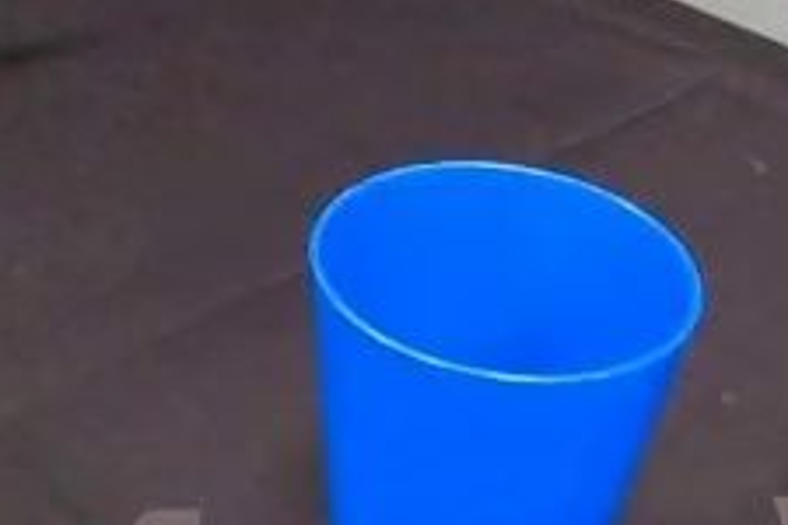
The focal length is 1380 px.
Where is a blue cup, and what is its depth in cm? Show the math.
Pixel: (499, 425)
Edges: (316, 367), (629, 492)
Span in the image = √((629 - 316)² + (492 - 367)²) = 337 px
Physical span ≈ 5.5 cm
Distance from the camera = focal length · physical span / span in the image = 1380 · 5.5 / 337 = 22.5 cm
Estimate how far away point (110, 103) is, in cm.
43.1
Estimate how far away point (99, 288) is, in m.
0.346
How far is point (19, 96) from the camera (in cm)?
43.1
